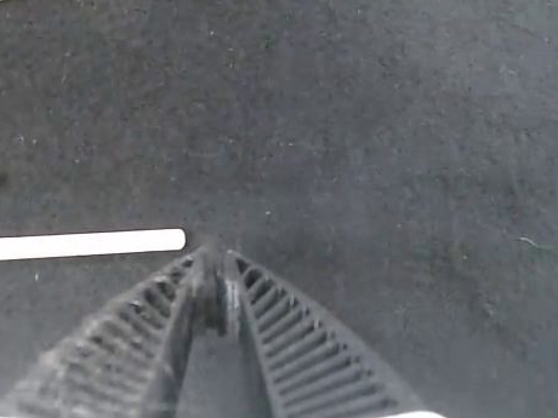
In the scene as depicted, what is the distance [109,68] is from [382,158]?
8.8 cm

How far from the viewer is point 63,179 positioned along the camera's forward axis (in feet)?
0.501

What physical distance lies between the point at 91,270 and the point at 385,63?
11.1 centimetres

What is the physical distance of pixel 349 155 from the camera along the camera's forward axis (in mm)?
170

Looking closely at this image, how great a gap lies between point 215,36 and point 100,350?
11.0 centimetres

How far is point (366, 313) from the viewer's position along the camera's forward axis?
0.163 metres

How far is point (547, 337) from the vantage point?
0.170 m

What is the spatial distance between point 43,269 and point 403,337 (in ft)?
0.336

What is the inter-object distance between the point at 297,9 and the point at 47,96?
0.273ft

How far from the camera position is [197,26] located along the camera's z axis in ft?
0.560

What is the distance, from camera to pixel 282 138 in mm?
167

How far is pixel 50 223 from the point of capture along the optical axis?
0.150 metres

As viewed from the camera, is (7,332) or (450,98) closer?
(7,332)

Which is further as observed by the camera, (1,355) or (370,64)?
(370,64)

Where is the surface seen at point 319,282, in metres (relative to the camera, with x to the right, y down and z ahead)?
(0.012, 0.021, 0.161)

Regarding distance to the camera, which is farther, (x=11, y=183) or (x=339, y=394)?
(x=11, y=183)

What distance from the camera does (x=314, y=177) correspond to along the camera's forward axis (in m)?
0.167

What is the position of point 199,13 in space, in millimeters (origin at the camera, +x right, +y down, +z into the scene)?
(-25, -62, 172)

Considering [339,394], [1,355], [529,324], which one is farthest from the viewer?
[529,324]

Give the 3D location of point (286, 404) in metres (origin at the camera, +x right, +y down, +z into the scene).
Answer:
(0.001, 0.031, 0.089)

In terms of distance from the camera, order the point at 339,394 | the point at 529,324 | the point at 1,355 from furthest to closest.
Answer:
1. the point at 529,324
2. the point at 1,355
3. the point at 339,394

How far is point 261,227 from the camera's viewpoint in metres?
0.161

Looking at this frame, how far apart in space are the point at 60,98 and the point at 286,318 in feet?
0.323
